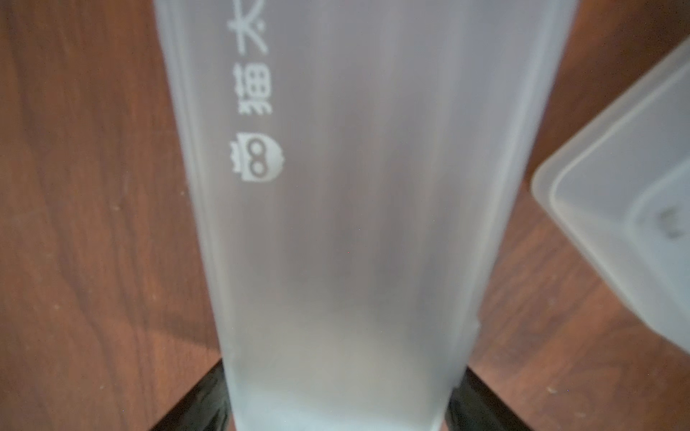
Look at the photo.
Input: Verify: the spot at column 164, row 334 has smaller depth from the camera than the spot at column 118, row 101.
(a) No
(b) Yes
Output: a
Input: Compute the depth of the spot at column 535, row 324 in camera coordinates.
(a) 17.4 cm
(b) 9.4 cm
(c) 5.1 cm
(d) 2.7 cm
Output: b
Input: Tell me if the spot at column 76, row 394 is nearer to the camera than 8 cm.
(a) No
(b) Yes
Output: a
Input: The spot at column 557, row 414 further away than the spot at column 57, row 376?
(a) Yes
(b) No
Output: b
